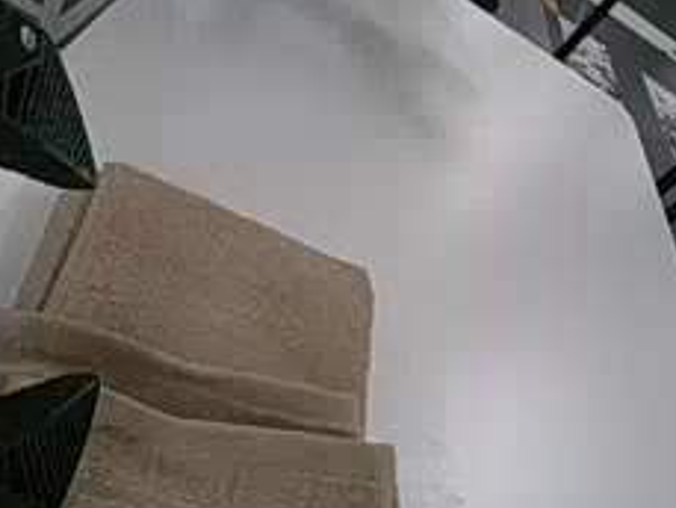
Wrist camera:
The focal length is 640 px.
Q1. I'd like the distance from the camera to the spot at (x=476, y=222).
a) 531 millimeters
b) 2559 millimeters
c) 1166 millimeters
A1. a) 531 millimeters

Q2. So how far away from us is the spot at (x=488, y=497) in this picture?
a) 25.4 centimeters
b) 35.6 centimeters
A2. b) 35.6 centimeters

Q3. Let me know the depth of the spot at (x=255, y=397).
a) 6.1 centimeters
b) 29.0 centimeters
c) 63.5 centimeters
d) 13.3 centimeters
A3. b) 29.0 centimeters

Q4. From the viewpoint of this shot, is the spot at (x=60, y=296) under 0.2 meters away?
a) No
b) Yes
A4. a) No

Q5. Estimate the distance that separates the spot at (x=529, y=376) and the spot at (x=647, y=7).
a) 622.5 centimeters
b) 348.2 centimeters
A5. a) 622.5 centimeters

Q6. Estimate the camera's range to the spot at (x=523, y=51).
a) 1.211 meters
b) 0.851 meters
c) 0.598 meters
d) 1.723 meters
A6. b) 0.851 meters

